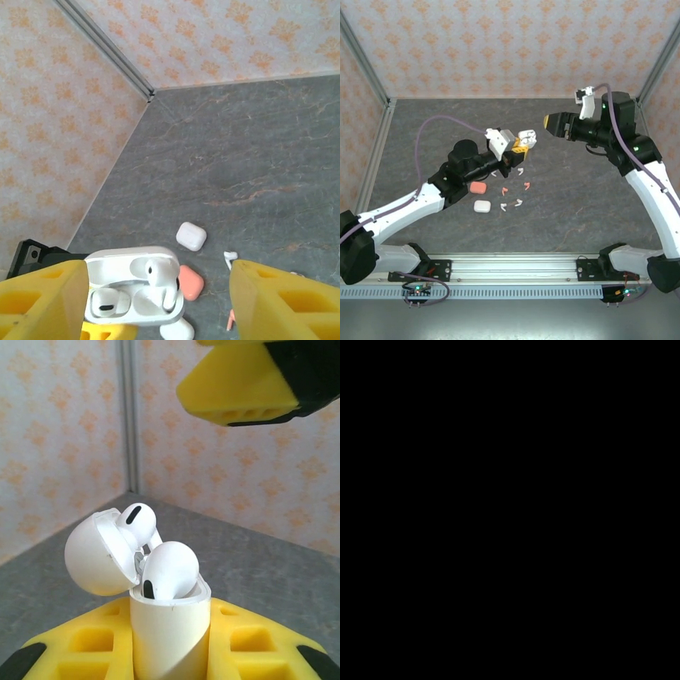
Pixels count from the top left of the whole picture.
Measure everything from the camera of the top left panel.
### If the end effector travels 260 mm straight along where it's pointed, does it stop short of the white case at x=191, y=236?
Yes.

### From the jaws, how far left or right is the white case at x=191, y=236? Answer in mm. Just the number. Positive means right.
+61

